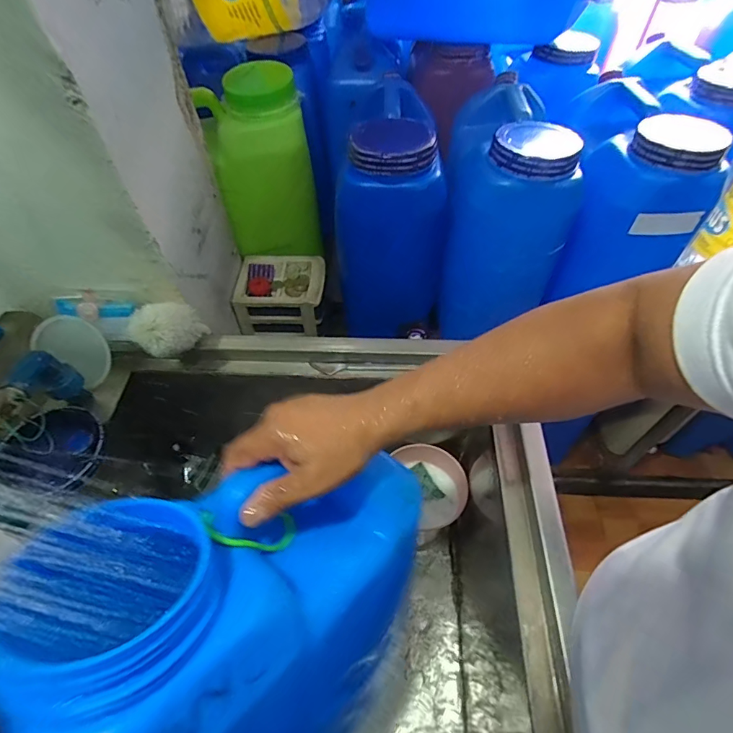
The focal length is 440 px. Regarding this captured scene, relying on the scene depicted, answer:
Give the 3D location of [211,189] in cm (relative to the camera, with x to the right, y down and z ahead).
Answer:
(-25.0, -28.5, 69.9)

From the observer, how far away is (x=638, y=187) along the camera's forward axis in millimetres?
619

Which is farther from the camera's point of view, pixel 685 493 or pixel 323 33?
pixel 685 493

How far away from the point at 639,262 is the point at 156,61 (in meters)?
0.749

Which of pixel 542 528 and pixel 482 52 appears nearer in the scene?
pixel 542 528

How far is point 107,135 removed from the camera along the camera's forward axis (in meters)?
0.439

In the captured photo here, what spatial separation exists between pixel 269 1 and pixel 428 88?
1.054 feet

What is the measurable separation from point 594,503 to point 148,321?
1272mm

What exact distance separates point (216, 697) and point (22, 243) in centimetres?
55.5

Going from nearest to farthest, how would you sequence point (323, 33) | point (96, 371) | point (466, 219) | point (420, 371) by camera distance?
point (420, 371) < point (96, 371) < point (466, 219) < point (323, 33)

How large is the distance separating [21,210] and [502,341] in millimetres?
548

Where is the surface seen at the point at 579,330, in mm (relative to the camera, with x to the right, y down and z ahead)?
(156, -27, 318)

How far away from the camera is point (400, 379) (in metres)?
0.354

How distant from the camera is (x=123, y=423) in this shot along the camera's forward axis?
71.9 centimetres

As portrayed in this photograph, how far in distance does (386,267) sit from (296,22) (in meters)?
0.554

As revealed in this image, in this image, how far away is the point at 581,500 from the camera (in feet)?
4.193

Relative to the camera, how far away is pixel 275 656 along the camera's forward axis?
286 mm

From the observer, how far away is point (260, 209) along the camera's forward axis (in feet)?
2.708

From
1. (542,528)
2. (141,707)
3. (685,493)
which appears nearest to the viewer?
(141,707)

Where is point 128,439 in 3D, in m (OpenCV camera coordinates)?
(-0.397, 0.121, 0.724)

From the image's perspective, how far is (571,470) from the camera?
1358 millimetres

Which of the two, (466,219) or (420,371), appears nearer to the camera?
(420,371)

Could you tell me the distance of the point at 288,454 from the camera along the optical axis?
1.050 feet
